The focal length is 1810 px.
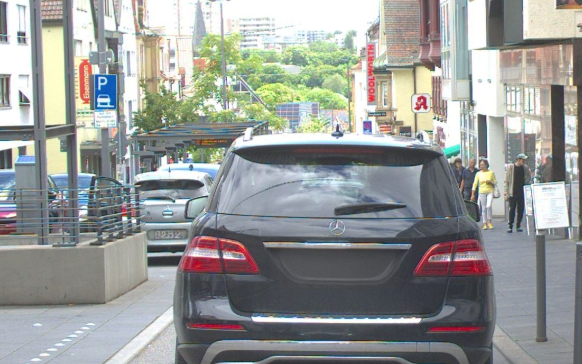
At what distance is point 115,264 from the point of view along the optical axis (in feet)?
65.4

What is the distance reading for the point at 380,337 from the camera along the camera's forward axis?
32.8ft

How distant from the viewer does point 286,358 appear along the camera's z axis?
10.0 metres

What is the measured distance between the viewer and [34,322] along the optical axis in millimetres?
17900

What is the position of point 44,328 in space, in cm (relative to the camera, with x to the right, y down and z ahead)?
(-234, 138, 1729)

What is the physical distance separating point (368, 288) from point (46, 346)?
5.98 m

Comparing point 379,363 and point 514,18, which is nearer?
point 379,363

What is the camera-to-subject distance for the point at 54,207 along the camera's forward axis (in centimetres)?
2459

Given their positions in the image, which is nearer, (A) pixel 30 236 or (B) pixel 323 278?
(B) pixel 323 278

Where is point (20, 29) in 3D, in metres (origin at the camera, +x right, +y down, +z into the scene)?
(-10.11, -5.64, 68.23)

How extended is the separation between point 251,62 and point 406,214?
60.4 meters

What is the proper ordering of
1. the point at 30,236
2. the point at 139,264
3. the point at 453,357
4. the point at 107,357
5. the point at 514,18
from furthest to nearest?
the point at 514,18
the point at 30,236
the point at 139,264
the point at 107,357
the point at 453,357

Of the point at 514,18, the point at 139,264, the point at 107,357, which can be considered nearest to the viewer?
the point at 107,357

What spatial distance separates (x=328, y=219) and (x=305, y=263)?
27cm

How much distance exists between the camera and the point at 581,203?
34.1 meters

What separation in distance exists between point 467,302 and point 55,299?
10433mm

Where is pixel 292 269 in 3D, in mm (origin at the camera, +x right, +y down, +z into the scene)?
(7, 483, 10158)

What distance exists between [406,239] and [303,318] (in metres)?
0.72

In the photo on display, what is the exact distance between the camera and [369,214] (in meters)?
10.1

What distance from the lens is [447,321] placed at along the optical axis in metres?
10.1

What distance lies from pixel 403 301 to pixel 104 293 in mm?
10228

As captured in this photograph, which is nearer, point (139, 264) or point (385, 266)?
point (385, 266)

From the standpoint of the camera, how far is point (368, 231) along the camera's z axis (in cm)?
1007
